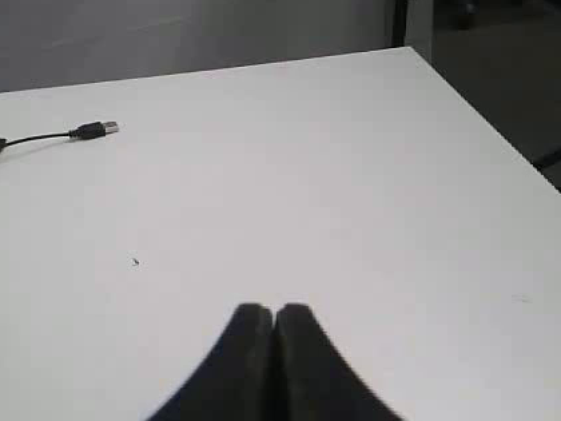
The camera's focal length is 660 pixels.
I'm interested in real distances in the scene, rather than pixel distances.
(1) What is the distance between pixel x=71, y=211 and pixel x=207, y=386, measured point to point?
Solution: about 40 cm
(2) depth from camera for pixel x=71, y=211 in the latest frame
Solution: about 46 cm
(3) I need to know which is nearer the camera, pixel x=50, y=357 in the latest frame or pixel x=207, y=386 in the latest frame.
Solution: pixel x=207, y=386 in the latest frame
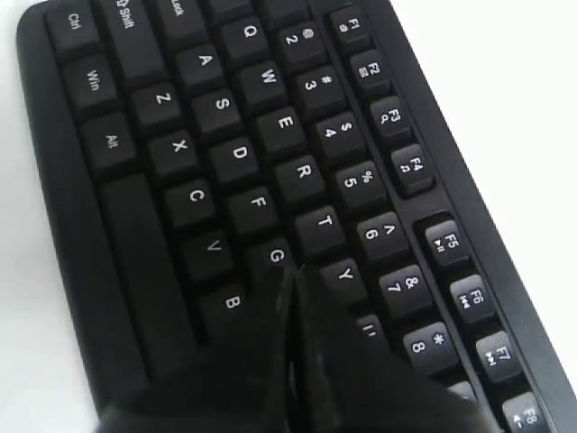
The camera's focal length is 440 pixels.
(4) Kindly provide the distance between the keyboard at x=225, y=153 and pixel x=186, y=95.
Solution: about 3 cm
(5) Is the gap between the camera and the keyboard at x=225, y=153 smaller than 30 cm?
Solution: yes
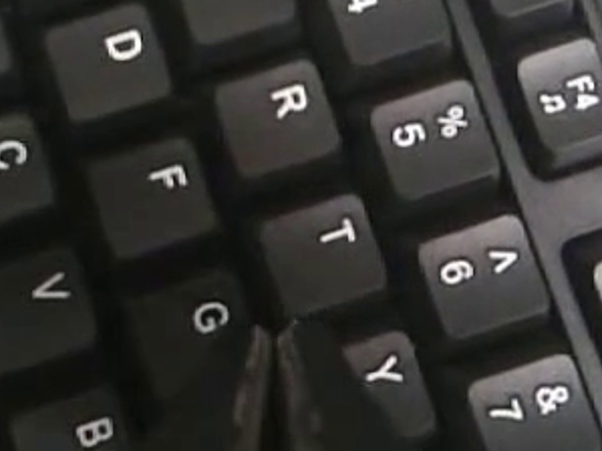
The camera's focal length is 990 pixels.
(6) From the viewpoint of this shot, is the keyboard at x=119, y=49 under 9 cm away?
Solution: no
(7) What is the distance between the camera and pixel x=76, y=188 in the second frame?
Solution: about 16 cm
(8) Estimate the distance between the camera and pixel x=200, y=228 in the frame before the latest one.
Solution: about 15 cm
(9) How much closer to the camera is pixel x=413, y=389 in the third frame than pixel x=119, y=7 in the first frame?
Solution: 87 cm
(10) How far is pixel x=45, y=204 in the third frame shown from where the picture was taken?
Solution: about 13 cm
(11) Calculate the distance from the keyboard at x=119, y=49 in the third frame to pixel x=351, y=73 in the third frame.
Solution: about 3 cm
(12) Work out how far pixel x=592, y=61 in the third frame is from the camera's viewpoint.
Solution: about 13 cm
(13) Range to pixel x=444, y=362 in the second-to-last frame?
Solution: about 14 cm
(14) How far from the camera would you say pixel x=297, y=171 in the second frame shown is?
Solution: about 15 cm
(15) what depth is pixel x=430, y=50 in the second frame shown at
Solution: about 18 cm
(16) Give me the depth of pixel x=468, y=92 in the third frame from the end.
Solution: about 232 cm
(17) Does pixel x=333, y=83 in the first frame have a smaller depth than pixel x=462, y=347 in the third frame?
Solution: no
